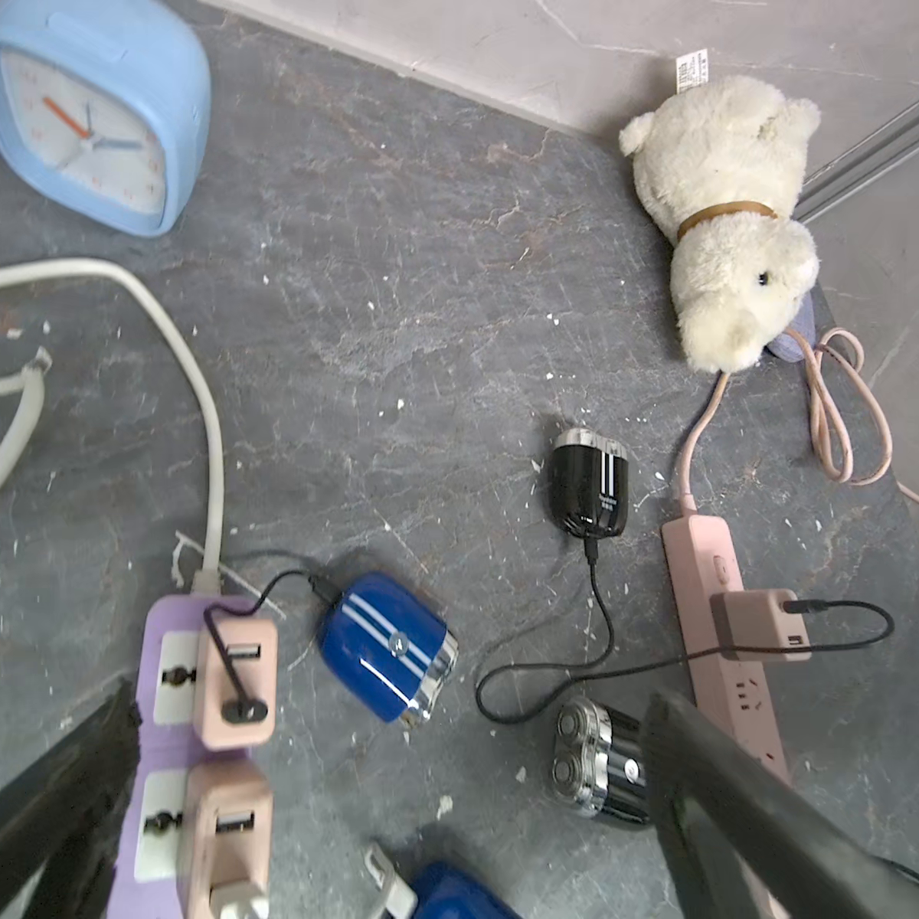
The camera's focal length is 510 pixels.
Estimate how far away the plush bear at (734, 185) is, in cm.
46.6
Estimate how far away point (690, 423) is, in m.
0.460
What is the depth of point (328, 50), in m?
0.418
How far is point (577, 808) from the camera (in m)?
0.284
